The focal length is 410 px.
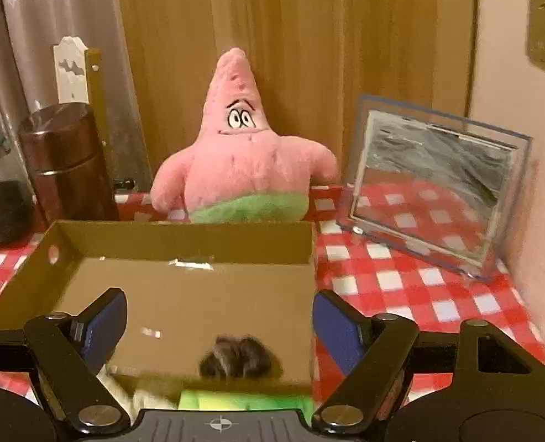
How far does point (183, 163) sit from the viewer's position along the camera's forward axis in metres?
0.492

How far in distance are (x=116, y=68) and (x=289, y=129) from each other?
1011mm

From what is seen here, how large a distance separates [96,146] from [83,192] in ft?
0.209

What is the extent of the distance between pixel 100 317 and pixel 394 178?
439mm

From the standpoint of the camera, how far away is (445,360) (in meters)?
0.086

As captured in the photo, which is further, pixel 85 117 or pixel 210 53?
pixel 210 53

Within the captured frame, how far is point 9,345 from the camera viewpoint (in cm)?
7.5

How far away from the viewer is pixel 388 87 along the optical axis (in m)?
0.555

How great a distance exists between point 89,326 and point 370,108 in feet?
1.492

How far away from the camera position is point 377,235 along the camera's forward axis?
519 millimetres

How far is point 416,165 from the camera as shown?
0.467m

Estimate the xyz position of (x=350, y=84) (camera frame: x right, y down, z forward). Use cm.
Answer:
(11.2, -19.0, 55.2)

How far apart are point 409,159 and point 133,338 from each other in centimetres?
37.3

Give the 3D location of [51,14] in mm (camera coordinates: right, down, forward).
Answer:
(-789, -755, 1211)

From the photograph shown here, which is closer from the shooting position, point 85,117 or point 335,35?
point 85,117

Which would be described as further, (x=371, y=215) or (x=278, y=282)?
(x=371, y=215)

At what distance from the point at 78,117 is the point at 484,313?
20.99 inches

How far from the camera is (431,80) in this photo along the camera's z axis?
1.791 ft

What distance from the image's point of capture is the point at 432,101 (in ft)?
1.857

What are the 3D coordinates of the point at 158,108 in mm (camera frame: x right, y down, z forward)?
(-164, -164, 571)

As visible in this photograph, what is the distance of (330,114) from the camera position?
0.579 metres
